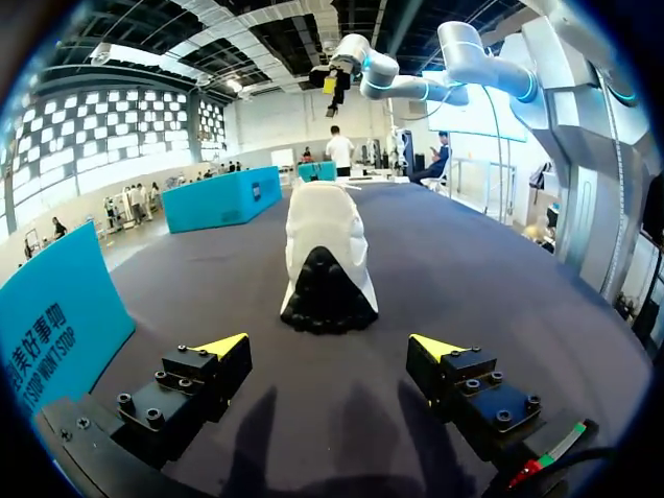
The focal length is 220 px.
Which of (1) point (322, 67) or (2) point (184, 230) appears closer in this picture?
(1) point (322, 67)

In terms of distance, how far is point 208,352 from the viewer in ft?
0.228

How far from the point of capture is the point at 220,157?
6.249m

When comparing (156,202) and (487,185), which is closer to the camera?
(487,185)

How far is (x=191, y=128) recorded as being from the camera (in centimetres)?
494.7

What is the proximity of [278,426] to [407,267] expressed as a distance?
23.6 centimetres

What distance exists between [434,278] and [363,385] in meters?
0.166

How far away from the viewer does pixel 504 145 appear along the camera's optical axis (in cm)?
220.4

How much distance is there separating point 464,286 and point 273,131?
743.4cm

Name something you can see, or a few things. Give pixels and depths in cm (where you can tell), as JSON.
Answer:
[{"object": "teal wall", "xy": [49, 322]}, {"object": "shoe", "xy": [326, 256], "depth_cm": 15.7}]

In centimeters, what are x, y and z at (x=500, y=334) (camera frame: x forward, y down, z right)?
(14.5, 7.6, 15.2)

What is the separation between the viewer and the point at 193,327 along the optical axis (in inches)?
7.44

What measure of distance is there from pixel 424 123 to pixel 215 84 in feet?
19.857

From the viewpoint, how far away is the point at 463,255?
29.4 centimetres

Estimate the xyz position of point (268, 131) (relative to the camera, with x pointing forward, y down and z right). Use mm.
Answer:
(6240, -3843, -2037)

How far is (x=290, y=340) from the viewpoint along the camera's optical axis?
0.576 feet

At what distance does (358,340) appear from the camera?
17.1 centimetres

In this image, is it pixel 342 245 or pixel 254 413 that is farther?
pixel 342 245
